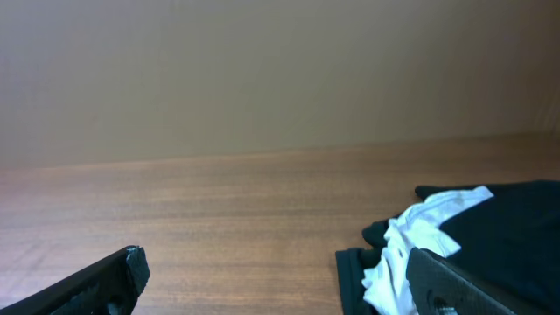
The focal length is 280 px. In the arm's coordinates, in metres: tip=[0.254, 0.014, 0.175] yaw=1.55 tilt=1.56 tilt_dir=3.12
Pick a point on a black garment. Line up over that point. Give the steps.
Black garment: pixel (504, 231)
Where the gripper would land: below the image
Gap right in the image ≈ 0.238 m
Gap up in the image ≈ 0.182 m
Image right, in the arm's axes = (cos(yaw), sin(yaw)) = (cos(1.55), sin(1.55)) = (0.021, 1.000)
Image up, in the arm's axes = (-sin(yaw), cos(yaw)) = (-1.000, 0.021)
Move = gap right * image right + gap up * image up = 0.238 * (0.021, 1.000) + 0.182 * (-1.000, 0.021) = (-0.177, 0.242) m
Target = tip + move = (0.254, 0.014) + (-0.177, 0.242) = (0.077, 0.256) m
Length of the move = sqrt((-0.177)^2 + 0.242^2) = 0.300 m
Lined up before moving (within 0.02 m)? 0.300 >= 0.02, so no
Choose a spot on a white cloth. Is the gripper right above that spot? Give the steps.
White cloth: pixel (413, 232)
Where the gripper would land: below the image
Gap right in the image ≈ 0.145 m
Gap up in the image ≈ 0.198 m
Image right, in the arm's axes = (cos(yaw), sin(yaw)) = (cos(1.55), sin(1.55)) = (0.021, 1.000)
Image up, in the arm's axes = (-sin(yaw), cos(yaw)) = (-1.000, 0.021)
Move = gap right * image right + gap up * image up = 0.145 * (0.021, 1.000) + 0.198 * (-1.000, 0.021) = (-0.195, 0.149) m
Target = tip + move = (0.254, 0.014) + (-0.195, 0.149) = (0.059, 0.163) m
Length of the move = sqrt((-0.195)^2 + 0.149^2) = 0.245 m
Lined up (within 0.02 m)? 0.245 >= 0.02, so no
